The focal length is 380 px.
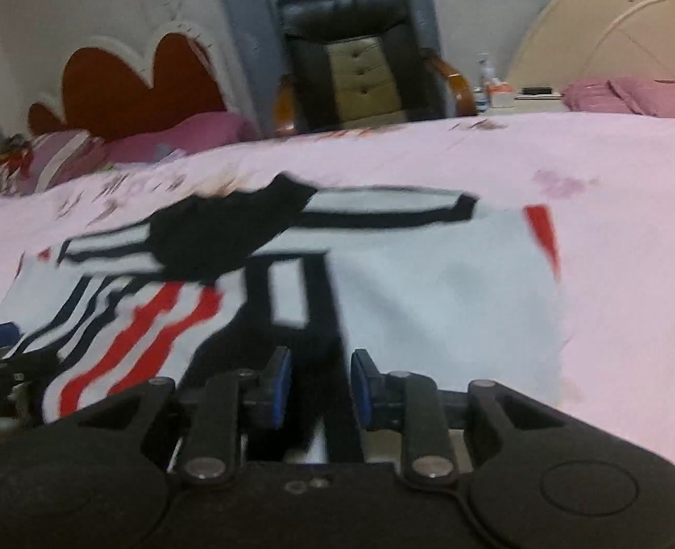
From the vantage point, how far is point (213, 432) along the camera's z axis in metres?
0.07

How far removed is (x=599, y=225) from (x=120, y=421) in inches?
10.08

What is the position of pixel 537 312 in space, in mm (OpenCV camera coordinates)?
(96, 19, 169)

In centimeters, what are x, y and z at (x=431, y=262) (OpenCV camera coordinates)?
(5.2, -0.6, 21.1)

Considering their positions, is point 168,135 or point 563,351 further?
point 168,135

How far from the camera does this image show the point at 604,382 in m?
0.13

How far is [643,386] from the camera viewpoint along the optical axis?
0.12 meters

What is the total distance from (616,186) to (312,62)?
3.575 ft

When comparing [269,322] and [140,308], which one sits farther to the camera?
[140,308]

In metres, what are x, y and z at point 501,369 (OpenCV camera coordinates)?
(0.070, 0.041, 0.153)

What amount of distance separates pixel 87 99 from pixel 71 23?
1.391 feet

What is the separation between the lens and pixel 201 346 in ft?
0.66

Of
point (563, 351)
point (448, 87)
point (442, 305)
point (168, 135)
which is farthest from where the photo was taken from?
point (168, 135)

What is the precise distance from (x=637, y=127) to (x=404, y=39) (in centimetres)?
99.2

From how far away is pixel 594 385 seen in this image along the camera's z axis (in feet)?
0.44

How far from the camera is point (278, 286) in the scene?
224mm

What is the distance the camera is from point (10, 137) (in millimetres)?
1481

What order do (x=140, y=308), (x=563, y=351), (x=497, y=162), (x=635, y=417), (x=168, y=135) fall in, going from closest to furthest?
1. (x=635, y=417)
2. (x=563, y=351)
3. (x=140, y=308)
4. (x=497, y=162)
5. (x=168, y=135)

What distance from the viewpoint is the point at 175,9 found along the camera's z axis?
1227 millimetres

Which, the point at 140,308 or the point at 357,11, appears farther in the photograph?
the point at 357,11

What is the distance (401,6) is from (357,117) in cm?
40.9

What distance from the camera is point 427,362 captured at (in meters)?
0.17

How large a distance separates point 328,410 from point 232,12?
147.4 centimetres
